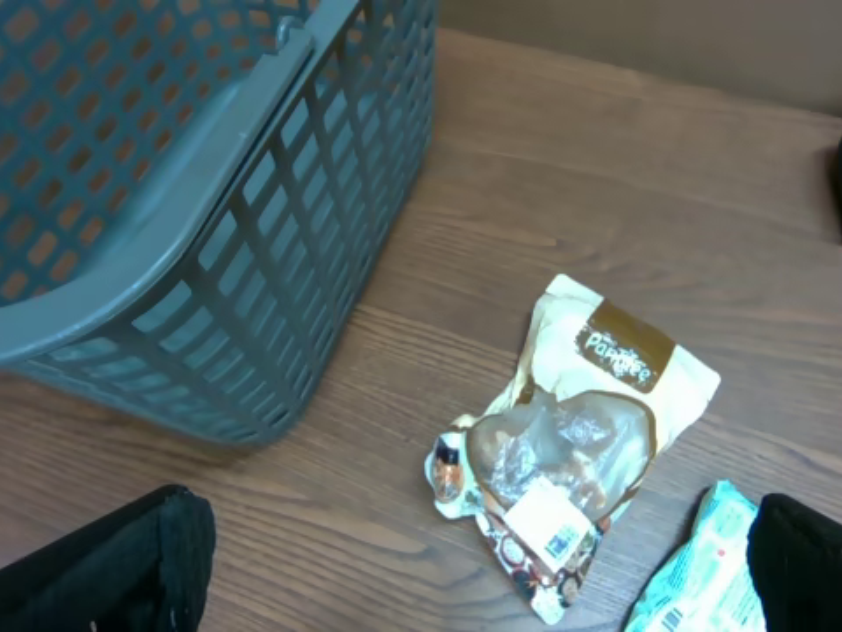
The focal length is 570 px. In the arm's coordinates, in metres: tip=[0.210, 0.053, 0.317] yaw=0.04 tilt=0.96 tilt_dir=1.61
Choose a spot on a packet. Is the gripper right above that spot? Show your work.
Packet: at (534, 467)
Spot straight below the gripper: (468, 604)
Gap right in the image ≈ 0.043 m
Gap up in the image ≈ 0.082 m
Image right, in the arm's axes = (cos(yaw), sin(yaw)) = (cos(0.04), sin(0.04)) = (0.999, 0.040)
Image up, in the arm's axes = (-sin(yaw), cos(yaw)) = (-0.040, 0.999)
Move = gap right × image right + gap up × image up = 0.043 × (0.999, 0.040) + 0.082 × (-0.040, 0.999) = (0.040, 0.084) m
New position = tip + move = (0.210, 0.053) + (0.040, 0.084) = (0.250, 0.137) m
Length of the move = √(0.040² + 0.084²) = 0.093 m
Lined up (within 0.02 m)? 0.093 ≥ 0.02, so no
